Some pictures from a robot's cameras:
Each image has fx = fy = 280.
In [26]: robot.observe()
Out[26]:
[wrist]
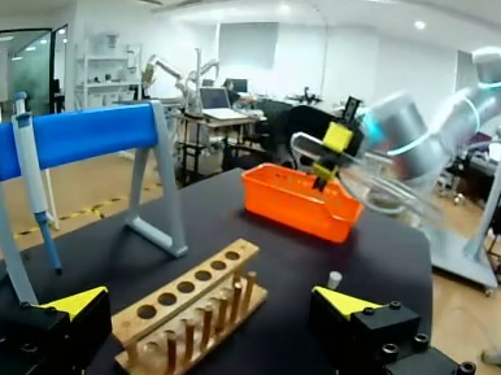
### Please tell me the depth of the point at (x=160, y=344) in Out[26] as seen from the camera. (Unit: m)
~0.29 m.

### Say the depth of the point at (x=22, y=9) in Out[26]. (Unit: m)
~2.85 m.

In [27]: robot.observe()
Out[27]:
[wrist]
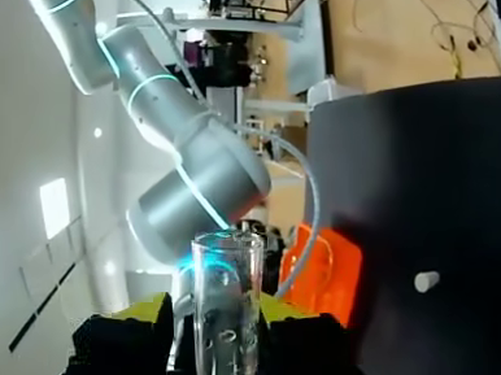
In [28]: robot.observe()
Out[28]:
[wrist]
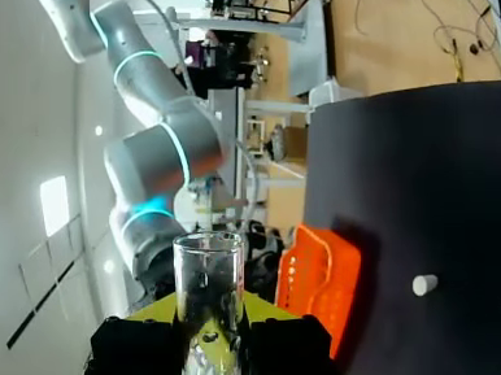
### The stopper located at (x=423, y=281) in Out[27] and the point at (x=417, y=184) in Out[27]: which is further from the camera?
The point at (x=417, y=184) in Out[27].

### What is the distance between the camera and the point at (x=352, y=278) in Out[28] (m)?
~0.41 m.

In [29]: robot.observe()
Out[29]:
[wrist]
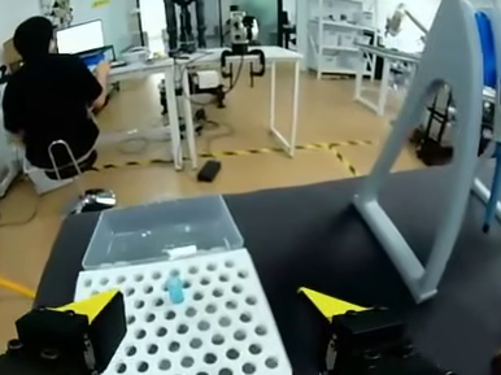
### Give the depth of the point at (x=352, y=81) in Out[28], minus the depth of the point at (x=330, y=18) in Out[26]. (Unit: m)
-2.51 m.

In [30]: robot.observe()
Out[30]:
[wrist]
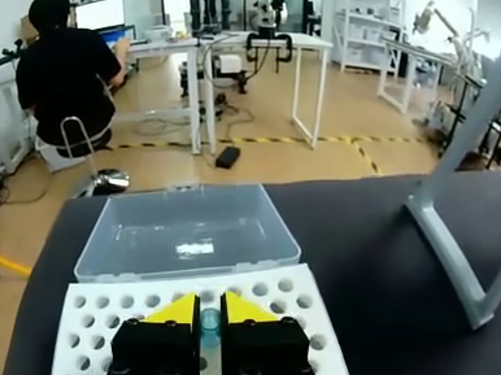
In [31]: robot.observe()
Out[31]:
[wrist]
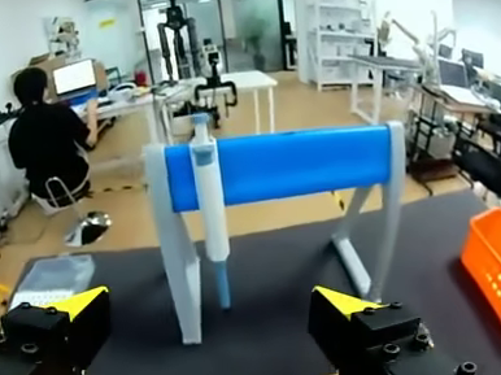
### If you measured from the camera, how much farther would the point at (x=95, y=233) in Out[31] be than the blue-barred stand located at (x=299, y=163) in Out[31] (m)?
~1.33 m.

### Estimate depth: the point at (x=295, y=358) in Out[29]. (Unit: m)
~0.19 m.

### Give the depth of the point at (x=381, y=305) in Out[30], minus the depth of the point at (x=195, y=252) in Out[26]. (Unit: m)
-0.32 m.

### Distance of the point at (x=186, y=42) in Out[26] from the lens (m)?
~5.33 m.

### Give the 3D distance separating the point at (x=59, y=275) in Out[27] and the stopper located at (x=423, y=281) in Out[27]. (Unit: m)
~3.38 m.

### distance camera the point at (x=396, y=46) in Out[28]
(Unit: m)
~1.19 m.

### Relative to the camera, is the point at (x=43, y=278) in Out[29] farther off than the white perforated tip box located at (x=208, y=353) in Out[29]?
Yes.

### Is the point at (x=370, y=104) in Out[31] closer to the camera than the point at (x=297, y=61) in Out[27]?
No.

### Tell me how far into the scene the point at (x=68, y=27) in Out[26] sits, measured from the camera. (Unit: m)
~3.47 m.

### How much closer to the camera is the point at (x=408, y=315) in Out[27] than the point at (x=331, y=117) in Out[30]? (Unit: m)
2.10 m.

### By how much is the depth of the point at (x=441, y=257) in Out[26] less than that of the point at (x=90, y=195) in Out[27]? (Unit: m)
1.70 m.

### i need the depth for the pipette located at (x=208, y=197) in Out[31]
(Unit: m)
~0.25 m.

